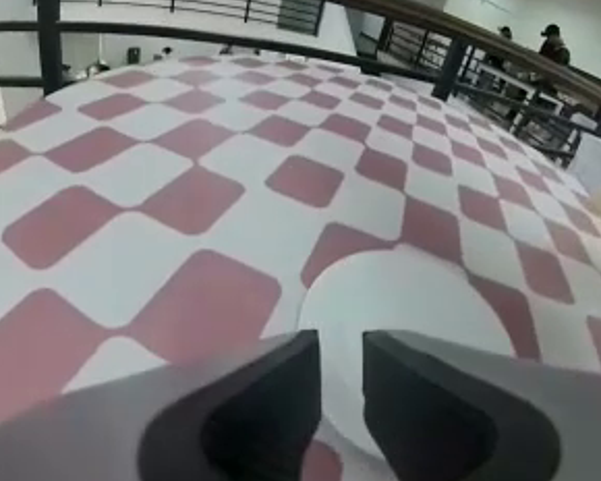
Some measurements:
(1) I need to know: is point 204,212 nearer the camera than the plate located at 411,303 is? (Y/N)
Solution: N
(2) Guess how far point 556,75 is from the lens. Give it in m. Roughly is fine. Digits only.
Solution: 0.97
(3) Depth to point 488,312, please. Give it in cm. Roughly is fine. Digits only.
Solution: 22
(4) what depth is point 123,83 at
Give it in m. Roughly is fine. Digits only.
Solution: 0.41
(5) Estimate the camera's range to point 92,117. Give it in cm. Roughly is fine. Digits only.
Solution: 33
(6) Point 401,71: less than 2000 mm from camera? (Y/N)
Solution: Y
